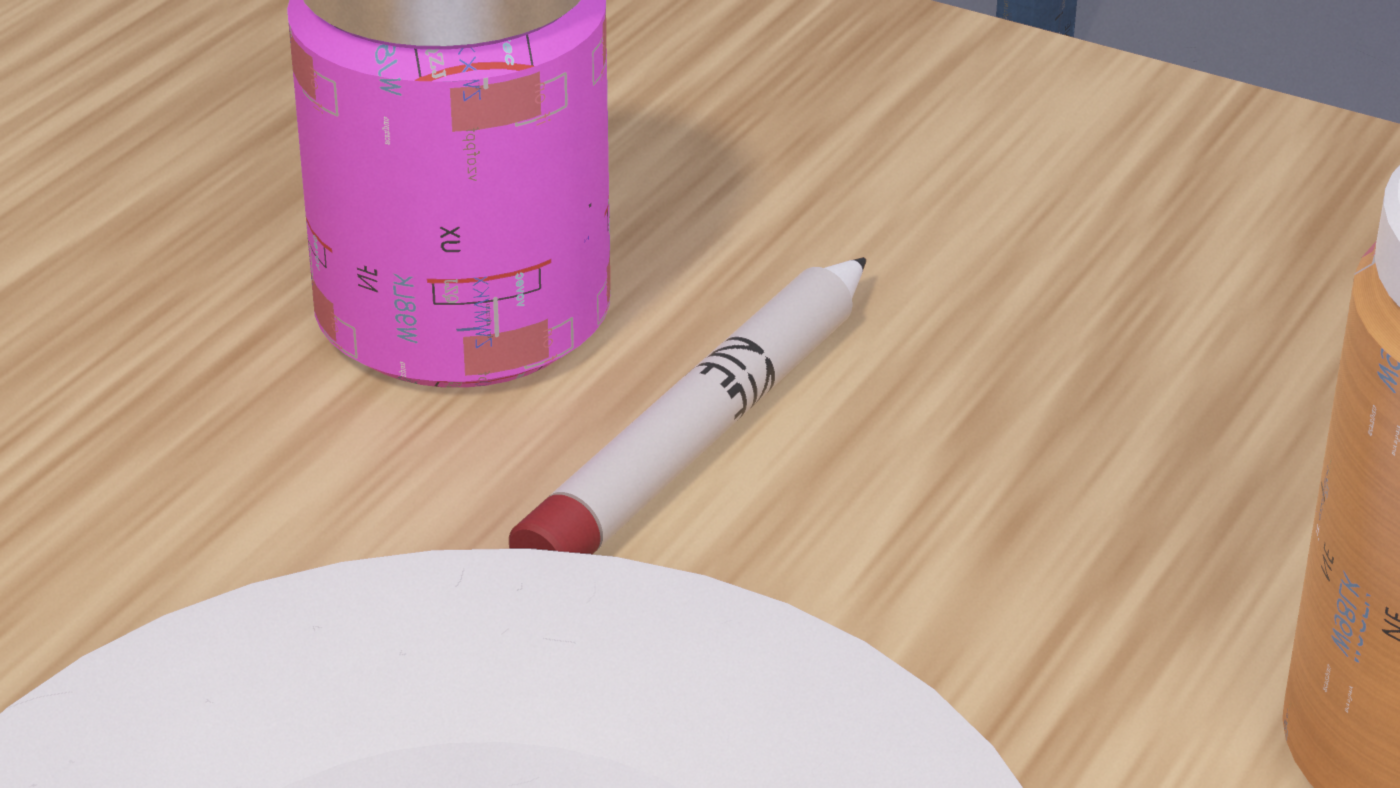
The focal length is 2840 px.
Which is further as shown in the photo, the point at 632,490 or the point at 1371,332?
the point at 632,490

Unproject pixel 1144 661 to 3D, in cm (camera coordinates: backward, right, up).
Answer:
(-57.5, 9.0, -5.4)

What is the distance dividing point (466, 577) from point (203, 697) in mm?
59

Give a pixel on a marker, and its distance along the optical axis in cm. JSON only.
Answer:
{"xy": [691, 415], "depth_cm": 62.0}

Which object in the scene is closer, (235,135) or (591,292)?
(591,292)

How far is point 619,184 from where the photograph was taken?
28.56 inches

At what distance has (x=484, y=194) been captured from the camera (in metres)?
0.616

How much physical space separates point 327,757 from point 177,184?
227 millimetres

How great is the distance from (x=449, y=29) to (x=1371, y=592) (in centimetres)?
22.4

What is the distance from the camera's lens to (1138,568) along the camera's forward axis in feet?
1.966

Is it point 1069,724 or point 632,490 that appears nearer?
point 1069,724

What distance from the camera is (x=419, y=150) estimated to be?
60.9cm

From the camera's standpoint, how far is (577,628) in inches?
22.20

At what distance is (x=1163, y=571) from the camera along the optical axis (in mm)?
598

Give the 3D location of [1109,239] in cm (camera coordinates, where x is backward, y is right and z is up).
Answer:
(-70.5, 10.2, 3.8)

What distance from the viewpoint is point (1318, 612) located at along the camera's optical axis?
1.711 feet

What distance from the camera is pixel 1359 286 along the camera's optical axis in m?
0.494
